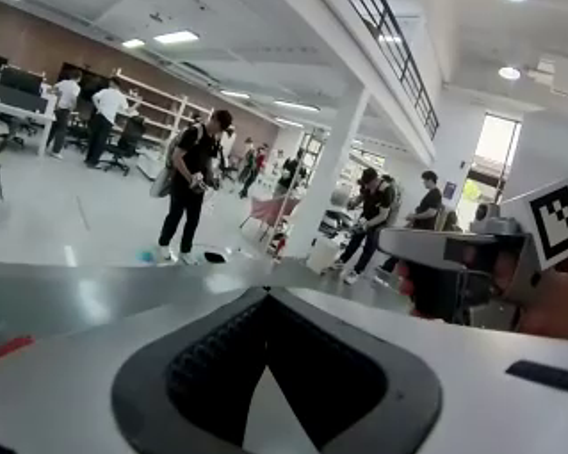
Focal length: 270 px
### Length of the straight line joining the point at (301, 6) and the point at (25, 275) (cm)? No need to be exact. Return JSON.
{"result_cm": 283}

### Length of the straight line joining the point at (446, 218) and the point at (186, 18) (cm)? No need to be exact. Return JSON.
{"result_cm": 709}

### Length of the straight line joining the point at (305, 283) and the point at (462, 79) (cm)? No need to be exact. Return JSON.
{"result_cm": 736}

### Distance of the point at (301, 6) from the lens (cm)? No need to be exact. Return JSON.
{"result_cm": 176}

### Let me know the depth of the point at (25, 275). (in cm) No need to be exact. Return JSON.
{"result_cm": 125}

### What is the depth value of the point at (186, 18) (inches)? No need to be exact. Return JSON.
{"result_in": 117}

